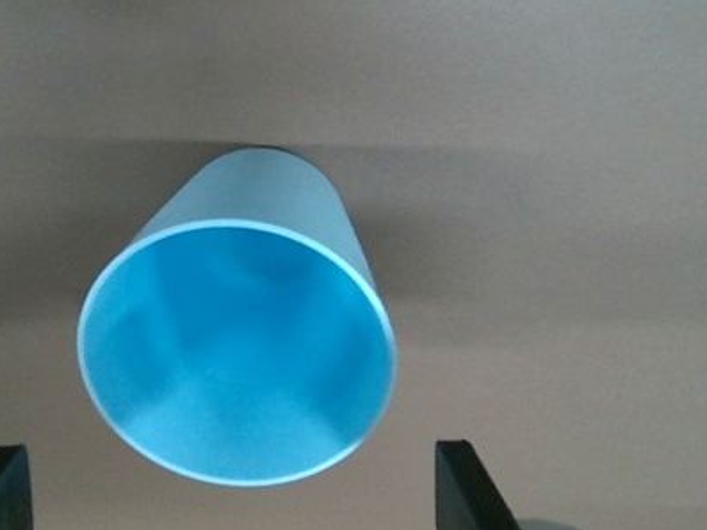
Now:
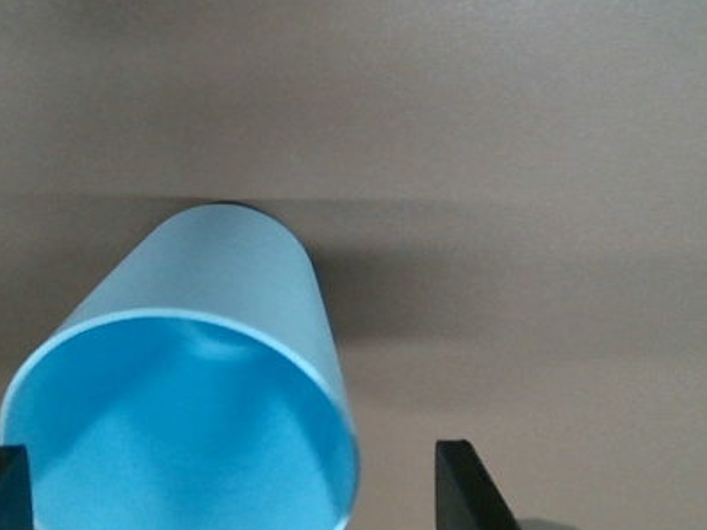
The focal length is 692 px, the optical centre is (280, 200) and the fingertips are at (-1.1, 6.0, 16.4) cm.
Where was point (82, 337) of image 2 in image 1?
[157, 246]
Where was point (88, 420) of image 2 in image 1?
[156, 330]
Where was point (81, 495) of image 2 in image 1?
[138, 398]
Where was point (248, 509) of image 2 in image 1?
[288, 417]
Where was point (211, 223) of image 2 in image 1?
[253, 164]
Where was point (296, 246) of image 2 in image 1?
[330, 187]
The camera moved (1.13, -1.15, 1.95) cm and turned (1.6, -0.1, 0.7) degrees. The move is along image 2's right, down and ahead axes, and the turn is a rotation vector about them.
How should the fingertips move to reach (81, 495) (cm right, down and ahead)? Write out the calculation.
Same point in image 1: (138, 398)
Lens distortion: small
Corrected for the turn = (138, 398) rotated by (-1.6, 0.1, -0.7) degrees = (141, 421)
Shift in y = 421 - 495 = -74 px
Pixels from centre = 421 - 200 = 221 px
Depth = (focal length · move down - pixels from centre · move ahead) / shift = (692 · (-1.15) - 221 · 1.95) / (-74) = (-795.8 - 430.95) / (-74) = -1226.75 / (-74) = 16.6 cm
Right of the camera = (x - centre x) · depth / focal length = (81 - 280) · 16.6 / 692 = -4.8 cm
Down from the camera = (y - centre y) · depth / focal length = (495 - 200) · 16.6 / 692 = 7.1 cm
From the fingertips = (right, down, depth) - fingertips = (-4.8, 7.1, 16.6) - (-1.1, 6.0, 16.4) = (-3.7, 1.1, 0.2) cm
Between the fingers? maybe
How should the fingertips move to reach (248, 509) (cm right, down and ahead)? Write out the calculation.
Same point in image 1: (288, 417)
Lens distortion: small
Corrected for the turn = (288, 417) rotated by (-1.6, 0.1, -0.7) degrees = (292, 438)
Shift in y = 438 - 509 = -71 px
Pixels from centre = 438 - 200 = 238 px
Depth = (focal length · move down - pixels from centre · move ahead) / shift = (692 · (-1.15) - 238 · 1.95) / (-71) = (-795.8 - 464.1) / (-71) = -1259.9 / (-71) = 17.7 cm
Right of the camera = (x - centre x) · depth / focal length = (248 - 280) · 17.7 / 692 = -0.8 cm
Down from the camera = (y - centre y) · depth / focal length = (509 - 200) · 17.7 / 692 = 7.9 cm
From the fingertips = (right, down, depth) - fingertips = (-0.8, 7.9, 17.7) - (-1.1, 6.0, 16.4) = (0.3, 1.9, 1.3) cm
Between the fingers? no
